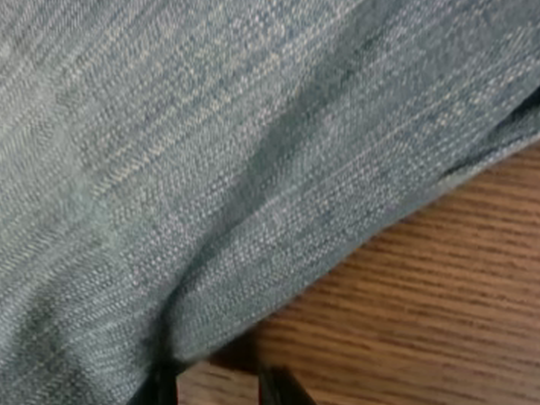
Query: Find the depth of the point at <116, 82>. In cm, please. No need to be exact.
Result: 10 cm
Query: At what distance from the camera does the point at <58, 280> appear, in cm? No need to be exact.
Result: 11 cm
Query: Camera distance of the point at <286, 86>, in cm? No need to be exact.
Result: 9 cm
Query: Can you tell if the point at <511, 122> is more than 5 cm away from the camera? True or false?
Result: True
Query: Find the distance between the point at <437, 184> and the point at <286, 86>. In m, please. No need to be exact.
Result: 0.03 m
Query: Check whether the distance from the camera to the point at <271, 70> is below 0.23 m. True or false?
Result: True
